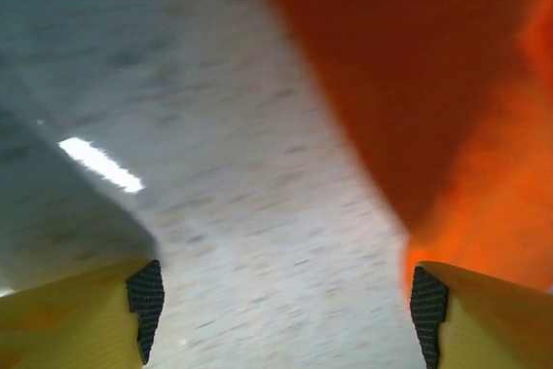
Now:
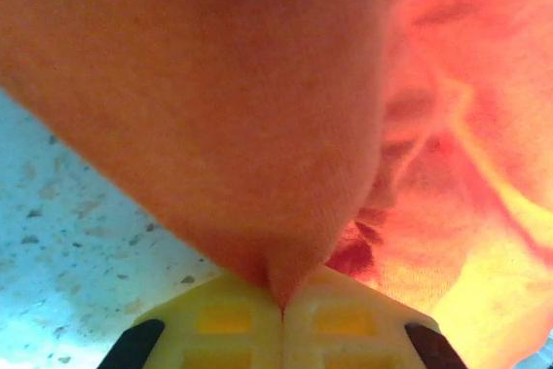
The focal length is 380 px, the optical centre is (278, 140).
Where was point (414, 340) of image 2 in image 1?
on the gripper
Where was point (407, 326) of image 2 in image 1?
on the gripper
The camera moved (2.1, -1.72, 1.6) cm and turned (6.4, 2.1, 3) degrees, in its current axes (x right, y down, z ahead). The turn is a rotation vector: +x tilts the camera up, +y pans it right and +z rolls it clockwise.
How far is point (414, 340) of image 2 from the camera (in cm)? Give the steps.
In image 1: it moves with the camera, so can't triangulate
Estimated depth ≈ 5.8 cm
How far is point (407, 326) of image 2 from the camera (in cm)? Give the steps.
In image 1: it moves with the camera, so can't triangulate
Estimated depth ≈ 6.1 cm
